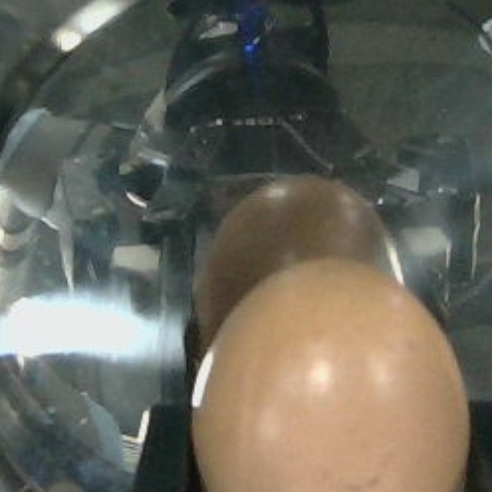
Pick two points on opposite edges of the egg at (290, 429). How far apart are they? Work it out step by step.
Real size ≈ 3.7 cm
Edge pixels: (193, 429), (469, 429)
Size in pixels = 469 - 193 = 276 px
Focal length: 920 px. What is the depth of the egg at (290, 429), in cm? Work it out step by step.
Depth = focal length * real size / size in pixels = 920 * 3.7 / 276 = 12.3 cm
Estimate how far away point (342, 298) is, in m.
0.117
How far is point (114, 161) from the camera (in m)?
0.147
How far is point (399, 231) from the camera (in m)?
0.146
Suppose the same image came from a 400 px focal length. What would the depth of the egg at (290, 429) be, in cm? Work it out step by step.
Depth = focal length * real size / size in pixels = 400 * 3.7 / 276 = 5.4 cm
